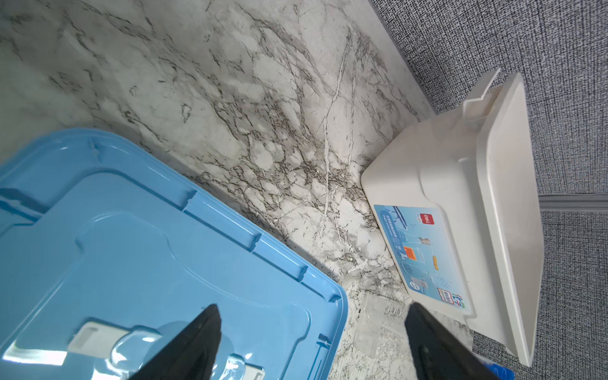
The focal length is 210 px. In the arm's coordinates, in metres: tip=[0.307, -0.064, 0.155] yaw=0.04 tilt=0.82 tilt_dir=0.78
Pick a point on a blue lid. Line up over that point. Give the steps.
Blue lid: at (123, 250)
Going straight down, the gripper lands at: (219, 257)
Offset right in the image ≈ -0.070 m
Offset up in the image ≈ 0.015 m
Image right, in the arm's axes = (cos(yaw), sin(yaw)) = (cos(0.04), sin(0.04)) = (0.999, 0.040)
Image up, in the arm's axes = (-sin(yaw), cos(yaw)) = (-0.040, 0.999)
Move = offset right × image right + offset up × image up = -0.070 × (0.999, 0.040) + 0.015 × (-0.040, 0.999) = (-0.071, 0.012) m
New position = tip + move = (0.307, -0.064) + (-0.071, 0.012) = (0.236, -0.052) m
Length of the move = √((-0.071)² + 0.012²) = 0.072 m
Lined up already (within 0.02 m)? 0.072 ≥ 0.02, so no
